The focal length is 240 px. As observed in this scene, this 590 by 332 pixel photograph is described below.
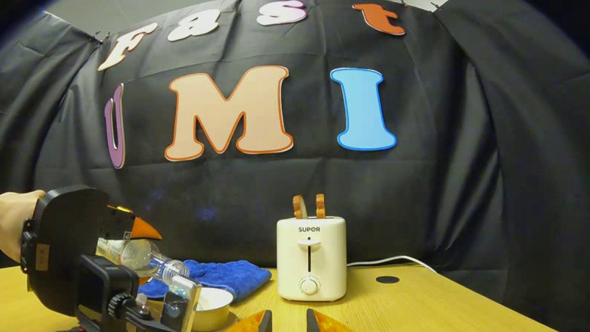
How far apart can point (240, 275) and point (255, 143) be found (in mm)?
398

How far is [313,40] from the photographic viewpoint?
0.731m

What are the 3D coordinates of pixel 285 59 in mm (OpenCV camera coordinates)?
(-28, -404, 711)

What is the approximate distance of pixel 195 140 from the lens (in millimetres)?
653

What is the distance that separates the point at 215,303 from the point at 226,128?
53.5 cm

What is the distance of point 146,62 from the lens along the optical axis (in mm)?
745

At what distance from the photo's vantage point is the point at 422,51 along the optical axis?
69.2 centimetres

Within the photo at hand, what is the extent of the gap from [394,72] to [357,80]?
0.144 metres

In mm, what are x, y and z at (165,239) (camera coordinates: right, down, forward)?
(-423, 252, 645)

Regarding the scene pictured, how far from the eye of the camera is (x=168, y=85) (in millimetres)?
701

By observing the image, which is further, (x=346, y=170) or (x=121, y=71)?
(x=121, y=71)

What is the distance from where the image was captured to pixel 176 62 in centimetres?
73.2

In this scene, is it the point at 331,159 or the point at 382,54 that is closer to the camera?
the point at 331,159

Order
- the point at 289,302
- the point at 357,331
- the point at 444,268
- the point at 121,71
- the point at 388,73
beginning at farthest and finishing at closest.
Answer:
1. the point at 121,71
2. the point at 388,73
3. the point at 444,268
4. the point at 289,302
5. the point at 357,331

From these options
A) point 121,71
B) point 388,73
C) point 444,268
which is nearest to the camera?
point 444,268

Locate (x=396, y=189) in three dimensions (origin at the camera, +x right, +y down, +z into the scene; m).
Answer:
(0.279, 0.064, 0.603)

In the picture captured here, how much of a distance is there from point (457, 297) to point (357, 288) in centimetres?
21.8

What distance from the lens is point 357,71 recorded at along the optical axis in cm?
69.2

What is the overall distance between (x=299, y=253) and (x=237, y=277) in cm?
14.7

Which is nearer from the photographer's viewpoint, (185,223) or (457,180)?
(457,180)

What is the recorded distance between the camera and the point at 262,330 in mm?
91

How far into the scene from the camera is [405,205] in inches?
23.37

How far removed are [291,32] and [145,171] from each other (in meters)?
0.746
